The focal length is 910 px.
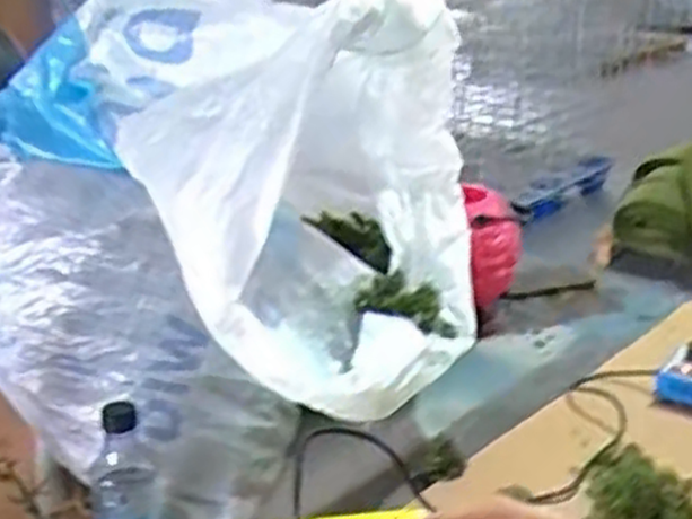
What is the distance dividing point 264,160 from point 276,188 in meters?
0.024

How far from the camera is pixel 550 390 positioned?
1.186 meters

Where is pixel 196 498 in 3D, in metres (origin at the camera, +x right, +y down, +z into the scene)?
(-0.145, 0.233, 0.886)

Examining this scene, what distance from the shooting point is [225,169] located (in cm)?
74.7

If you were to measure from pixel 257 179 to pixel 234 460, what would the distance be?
33.4 cm

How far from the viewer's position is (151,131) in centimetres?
89.4

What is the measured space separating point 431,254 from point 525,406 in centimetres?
24.0

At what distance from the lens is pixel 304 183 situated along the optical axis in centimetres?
127.8

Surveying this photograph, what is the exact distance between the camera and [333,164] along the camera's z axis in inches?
49.98

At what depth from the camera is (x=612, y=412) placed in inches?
43.09

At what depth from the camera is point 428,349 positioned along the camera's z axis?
0.942 meters

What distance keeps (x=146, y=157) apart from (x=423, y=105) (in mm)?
383

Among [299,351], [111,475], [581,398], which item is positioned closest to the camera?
[111,475]

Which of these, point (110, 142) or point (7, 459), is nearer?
point (7, 459)

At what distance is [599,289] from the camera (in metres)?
1.533

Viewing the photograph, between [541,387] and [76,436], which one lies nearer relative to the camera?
[76,436]

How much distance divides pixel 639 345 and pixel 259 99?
2.511ft

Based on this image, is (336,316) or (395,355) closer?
(395,355)

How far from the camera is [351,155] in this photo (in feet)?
4.162

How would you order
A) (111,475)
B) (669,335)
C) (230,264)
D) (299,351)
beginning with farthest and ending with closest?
(669,335), (299,351), (111,475), (230,264)

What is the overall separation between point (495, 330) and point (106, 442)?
0.666m

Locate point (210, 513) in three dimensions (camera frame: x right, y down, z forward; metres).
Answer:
(-0.133, 0.250, 0.891)

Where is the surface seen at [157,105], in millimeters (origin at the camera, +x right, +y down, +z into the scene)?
(-184, -150, 895)
